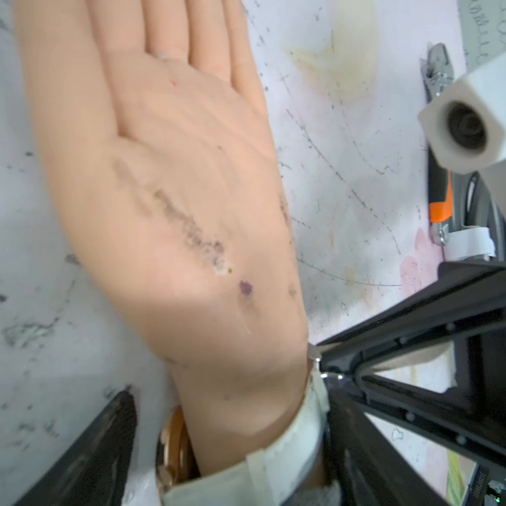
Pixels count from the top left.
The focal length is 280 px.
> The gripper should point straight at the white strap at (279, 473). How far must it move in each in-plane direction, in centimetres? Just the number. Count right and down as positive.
(1.4, 0.2)
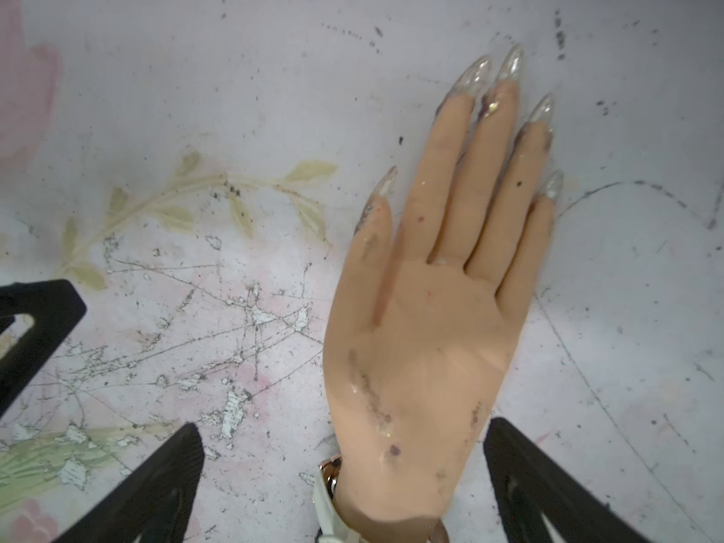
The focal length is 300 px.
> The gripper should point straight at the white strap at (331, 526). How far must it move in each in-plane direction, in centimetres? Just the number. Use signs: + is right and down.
(-0.5, 7.1)
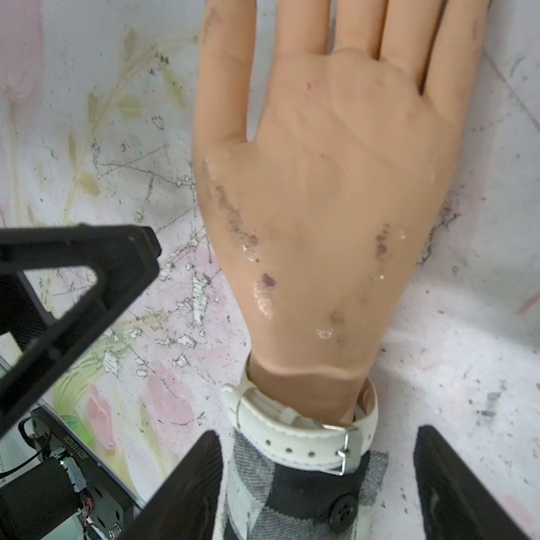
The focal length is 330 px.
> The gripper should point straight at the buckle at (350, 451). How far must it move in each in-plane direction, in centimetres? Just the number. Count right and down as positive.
(1.2, 1.9)
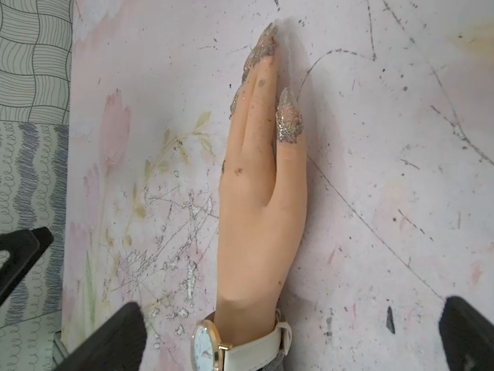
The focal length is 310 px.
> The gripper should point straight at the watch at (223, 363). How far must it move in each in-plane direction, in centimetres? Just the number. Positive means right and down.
(-3.7, 9.3)
